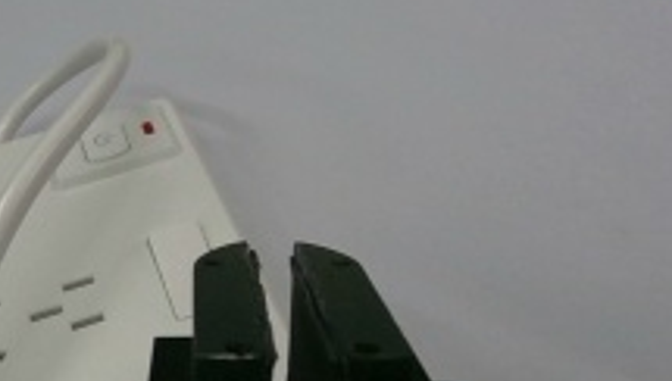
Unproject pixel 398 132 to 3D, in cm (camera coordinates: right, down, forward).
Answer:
(2.0, -1.9, 24.0)

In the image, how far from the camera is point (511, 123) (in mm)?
243

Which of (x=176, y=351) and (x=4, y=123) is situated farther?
(x=4, y=123)

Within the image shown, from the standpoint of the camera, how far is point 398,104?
0.253 meters

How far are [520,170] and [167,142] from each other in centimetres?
10.9

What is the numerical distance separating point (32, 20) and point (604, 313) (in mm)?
272

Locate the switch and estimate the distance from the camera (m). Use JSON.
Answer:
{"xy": [114, 142], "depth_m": 0.193}

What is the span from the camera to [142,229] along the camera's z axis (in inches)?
6.66

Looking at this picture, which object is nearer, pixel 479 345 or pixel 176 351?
pixel 176 351

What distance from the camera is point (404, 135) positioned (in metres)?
0.239

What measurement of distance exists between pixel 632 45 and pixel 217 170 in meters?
0.162

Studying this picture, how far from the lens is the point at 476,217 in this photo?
209mm

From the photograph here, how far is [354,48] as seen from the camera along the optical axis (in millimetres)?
283

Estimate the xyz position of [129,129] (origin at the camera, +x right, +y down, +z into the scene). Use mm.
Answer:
(-62, -19, 200)

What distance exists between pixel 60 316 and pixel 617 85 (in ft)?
0.664

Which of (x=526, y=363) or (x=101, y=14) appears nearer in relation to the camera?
(x=526, y=363)

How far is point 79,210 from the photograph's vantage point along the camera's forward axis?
0.175m

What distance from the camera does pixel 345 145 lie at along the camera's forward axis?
9.27 inches
